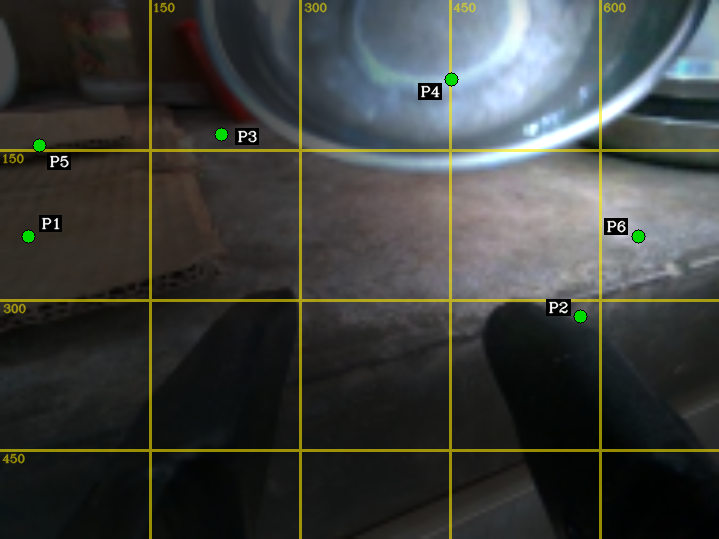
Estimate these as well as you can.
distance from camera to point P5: 29.0 centimeters.
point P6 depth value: 18.9 centimeters.
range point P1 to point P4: 17.2 centimeters.
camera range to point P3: 37.0 centimeters.
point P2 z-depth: 15.3 centimeters.
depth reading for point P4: 17.1 centimeters.
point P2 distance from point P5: 32.5 centimeters.
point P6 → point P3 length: 30.8 centimeters.
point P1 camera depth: 17.5 centimeters.
